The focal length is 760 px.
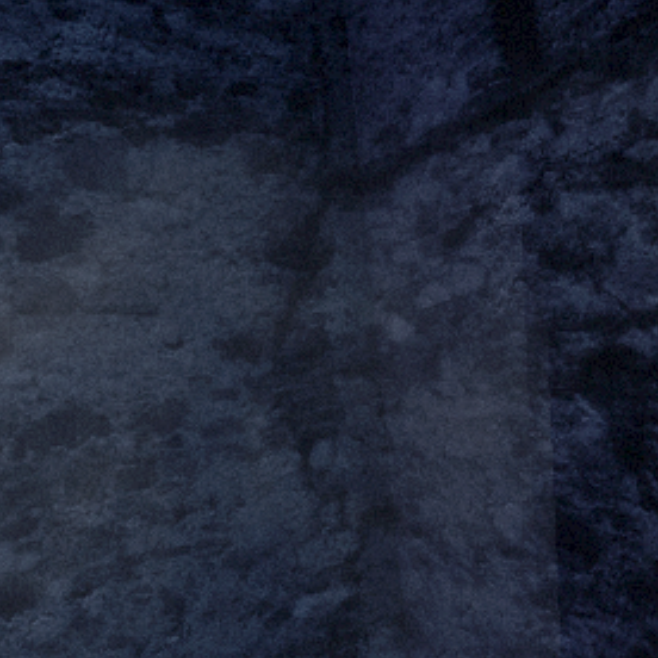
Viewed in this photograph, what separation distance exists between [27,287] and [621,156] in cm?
215

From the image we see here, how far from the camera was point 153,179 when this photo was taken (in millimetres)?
3172

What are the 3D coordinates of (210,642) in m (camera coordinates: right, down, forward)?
(-0.47, 1.26, 3.11)

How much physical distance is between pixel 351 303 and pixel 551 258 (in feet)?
3.87

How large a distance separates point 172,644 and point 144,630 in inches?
5.3

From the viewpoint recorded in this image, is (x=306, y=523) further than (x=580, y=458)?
Yes

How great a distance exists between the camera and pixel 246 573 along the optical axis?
10.5ft

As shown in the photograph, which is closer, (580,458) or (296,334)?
(580,458)

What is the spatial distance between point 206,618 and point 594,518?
5.22 feet

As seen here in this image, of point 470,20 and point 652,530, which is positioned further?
point 470,20

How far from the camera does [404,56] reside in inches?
128

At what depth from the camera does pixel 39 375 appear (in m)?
2.90

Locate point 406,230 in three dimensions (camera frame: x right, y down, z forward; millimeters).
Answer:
(339, -437, 3316)

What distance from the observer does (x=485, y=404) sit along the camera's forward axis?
2.91 metres

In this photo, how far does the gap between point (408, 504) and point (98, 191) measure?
1.89 metres

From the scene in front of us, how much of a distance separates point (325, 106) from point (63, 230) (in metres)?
1.37

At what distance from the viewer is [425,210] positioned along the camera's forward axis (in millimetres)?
3183

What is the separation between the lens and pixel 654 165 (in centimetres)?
218

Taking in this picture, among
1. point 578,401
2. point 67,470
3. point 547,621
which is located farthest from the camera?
point 67,470

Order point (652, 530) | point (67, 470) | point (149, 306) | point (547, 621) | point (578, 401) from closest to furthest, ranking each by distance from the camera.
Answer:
1. point (652, 530)
2. point (578, 401)
3. point (547, 621)
4. point (67, 470)
5. point (149, 306)

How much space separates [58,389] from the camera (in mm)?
2923

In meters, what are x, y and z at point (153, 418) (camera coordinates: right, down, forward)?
(-0.71, 0.36, 3.09)

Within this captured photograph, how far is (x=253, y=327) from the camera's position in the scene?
3.32m
